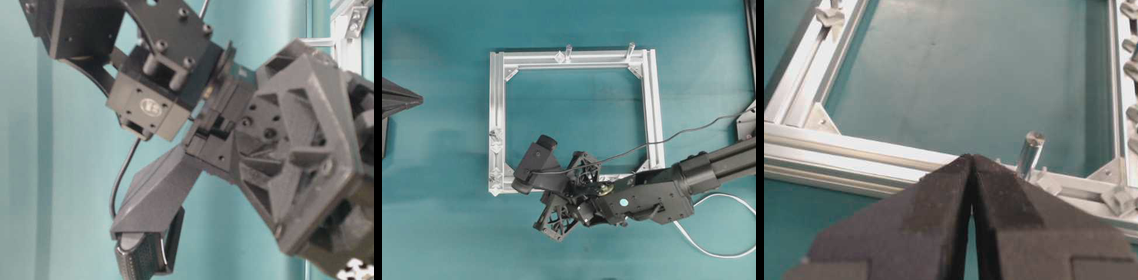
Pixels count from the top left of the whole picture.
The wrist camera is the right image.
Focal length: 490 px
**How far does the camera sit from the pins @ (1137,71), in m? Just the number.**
0.414

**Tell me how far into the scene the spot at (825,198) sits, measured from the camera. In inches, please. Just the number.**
13.9

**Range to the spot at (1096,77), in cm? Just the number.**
45.3

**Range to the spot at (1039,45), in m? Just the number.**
0.472

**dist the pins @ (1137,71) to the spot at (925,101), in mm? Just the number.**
182

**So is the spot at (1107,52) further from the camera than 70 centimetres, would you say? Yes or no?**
no

